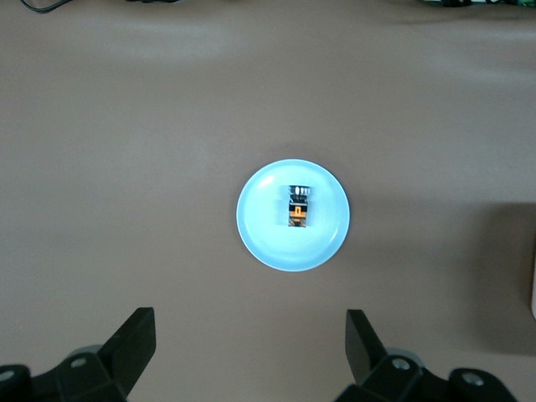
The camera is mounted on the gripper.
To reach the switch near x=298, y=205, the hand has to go right.
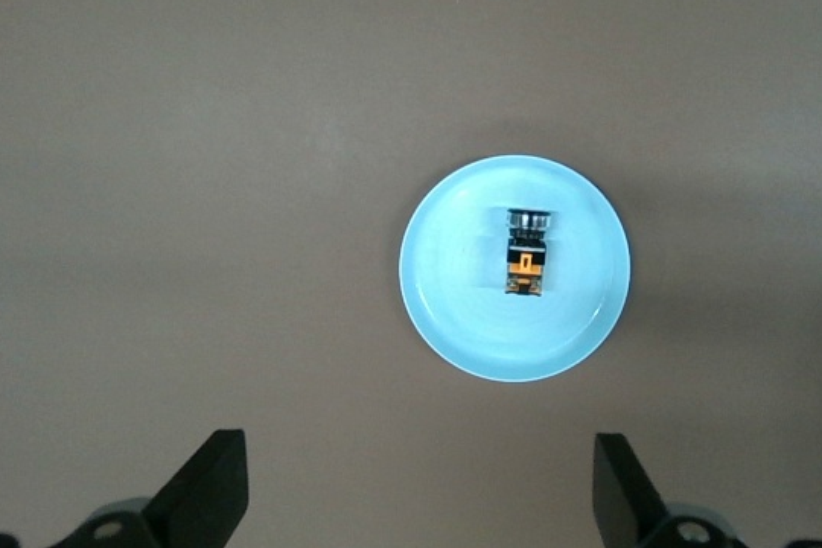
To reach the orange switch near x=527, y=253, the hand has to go right.
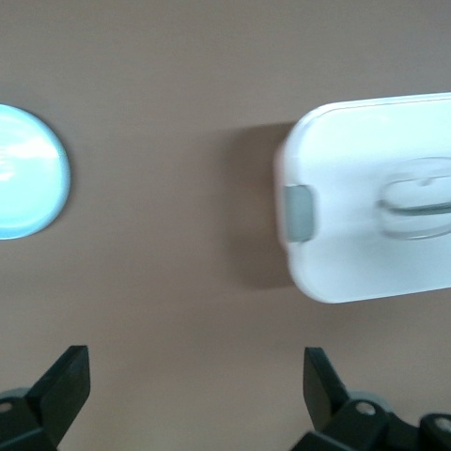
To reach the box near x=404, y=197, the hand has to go right.
